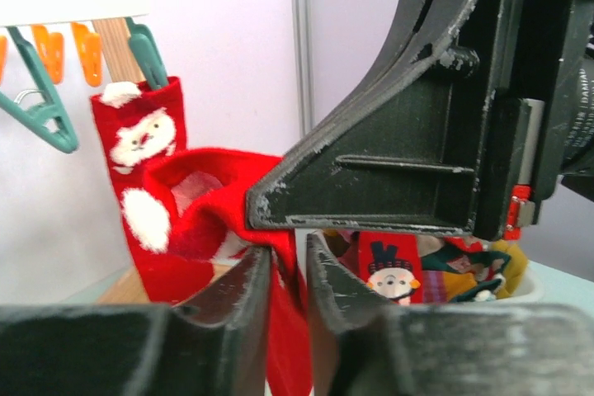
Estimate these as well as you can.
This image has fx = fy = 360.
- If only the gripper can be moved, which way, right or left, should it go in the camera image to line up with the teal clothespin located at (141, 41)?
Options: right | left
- left
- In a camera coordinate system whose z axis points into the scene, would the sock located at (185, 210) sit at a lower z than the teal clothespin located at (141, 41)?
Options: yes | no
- yes
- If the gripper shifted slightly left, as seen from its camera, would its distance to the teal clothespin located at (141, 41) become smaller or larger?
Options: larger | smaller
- smaller
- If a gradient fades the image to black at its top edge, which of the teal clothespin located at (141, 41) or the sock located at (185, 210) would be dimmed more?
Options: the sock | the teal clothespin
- the teal clothespin
